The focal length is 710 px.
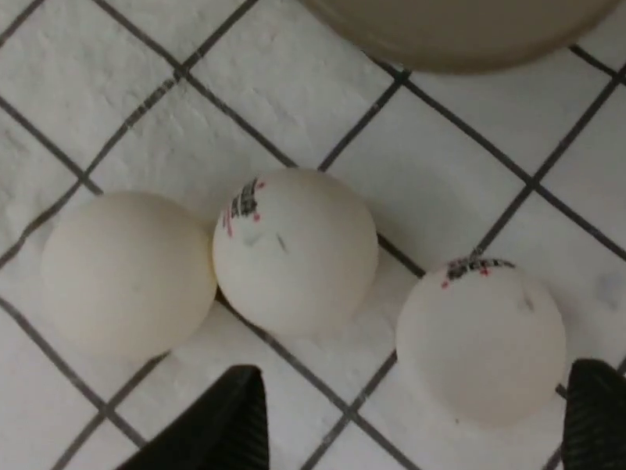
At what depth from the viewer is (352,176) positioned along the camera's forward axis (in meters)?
0.197

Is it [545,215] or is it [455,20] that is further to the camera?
[545,215]

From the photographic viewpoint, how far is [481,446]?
18.0 cm

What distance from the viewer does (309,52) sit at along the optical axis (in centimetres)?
20.5

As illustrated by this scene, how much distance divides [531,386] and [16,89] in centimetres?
16.2

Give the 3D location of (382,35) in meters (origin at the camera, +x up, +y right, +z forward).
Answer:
(0.031, 0.011, 0.110)

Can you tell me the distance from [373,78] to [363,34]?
93 mm

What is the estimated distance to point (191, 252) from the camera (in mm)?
171

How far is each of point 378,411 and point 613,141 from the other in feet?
0.325

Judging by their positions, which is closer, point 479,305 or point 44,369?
point 479,305

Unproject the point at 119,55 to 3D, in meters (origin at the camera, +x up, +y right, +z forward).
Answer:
(0.051, -0.055, 0.210)

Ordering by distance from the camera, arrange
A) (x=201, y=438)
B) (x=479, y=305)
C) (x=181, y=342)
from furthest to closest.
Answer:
(x=181, y=342)
(x=479, y=305)
(x=201, y=438)

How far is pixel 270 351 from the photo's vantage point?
0.623ft

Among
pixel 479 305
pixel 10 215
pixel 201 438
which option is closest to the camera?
pixel 201 438

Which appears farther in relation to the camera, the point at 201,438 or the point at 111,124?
the point at 111,124

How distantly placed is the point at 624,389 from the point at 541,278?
0.091 m

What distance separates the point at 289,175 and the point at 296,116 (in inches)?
1.59

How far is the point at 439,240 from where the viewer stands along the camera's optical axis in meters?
0.191

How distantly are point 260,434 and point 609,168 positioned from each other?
12.9 cm

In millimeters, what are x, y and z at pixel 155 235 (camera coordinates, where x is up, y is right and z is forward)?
(0, -36, 168)

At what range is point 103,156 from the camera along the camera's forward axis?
0.205 m

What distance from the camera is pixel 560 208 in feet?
0.622

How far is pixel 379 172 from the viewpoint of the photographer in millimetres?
196
